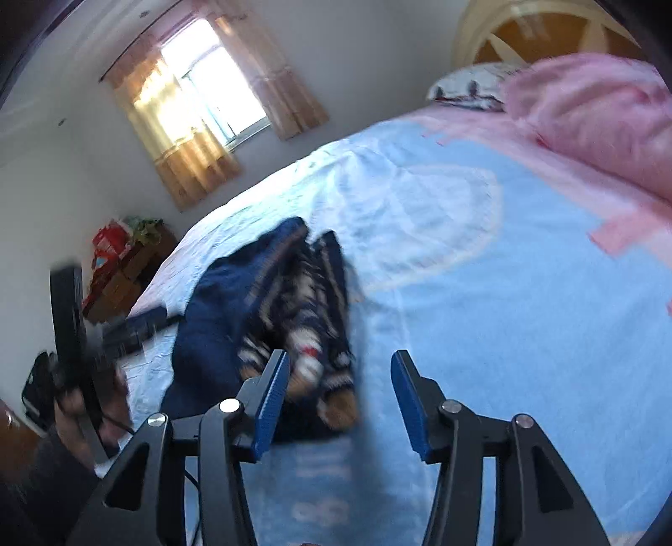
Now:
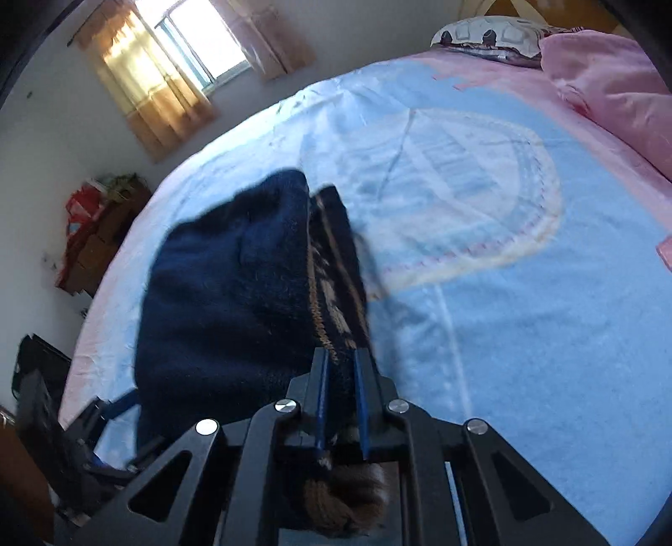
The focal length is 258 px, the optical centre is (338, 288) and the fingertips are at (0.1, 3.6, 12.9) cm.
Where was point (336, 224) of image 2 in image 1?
[332, 256]
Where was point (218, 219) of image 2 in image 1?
[246, 255]
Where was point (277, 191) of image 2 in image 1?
[279, 229]
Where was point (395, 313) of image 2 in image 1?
[369, 308]
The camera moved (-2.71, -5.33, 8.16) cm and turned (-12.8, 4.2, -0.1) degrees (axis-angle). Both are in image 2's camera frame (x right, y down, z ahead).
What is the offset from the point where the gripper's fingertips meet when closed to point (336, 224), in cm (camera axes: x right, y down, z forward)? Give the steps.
Same point in image 1: (332, 256)
Lens distortion: small
Corrected for the turn = (332, 256) rotated by (12.8, -4.2, 0.1) degrees = (312, 194)
Disparity in y = 194 - 224 = -30 px
Pixels from centre = 194 - 288 = -94 px
Depth = (focal length × move down - pixels from centre × move ahead) / disparity = (258 × (-5.33) - (-94) × 8.16) / (-30) = (-1375.14 - (-767.04)) / (-30) = -608.1 / (-30) = 20.3 cm
Right of the camera ≈ -0.1 cm
Down from the camera ≈ -5.2 cm
Offset = (right, down, depth) - fingertips = (-0.1, -5.2, 20.3) - (0.1, 3.6, 12.9) = (-0.2, -8.8, 7.4) cm
Is that point where the fingertips would close? no
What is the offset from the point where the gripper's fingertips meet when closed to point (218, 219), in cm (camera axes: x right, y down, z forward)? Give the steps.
Same point in image 1: (246, 255)
Lens distortion: too large to triangulate
Depth ≈ 20.7 cm
Right of the camera ≈ -10.7 cm
Down from the camera ≈ -6.2 cm
Offset = (right, down, depth) - fingertips = (-10.7, -6.2, 20.7) - (0.1, 3.6, 12.9) = (-10.8, -9.8, 7.8) cm
Is that point where the fingertips would close? no
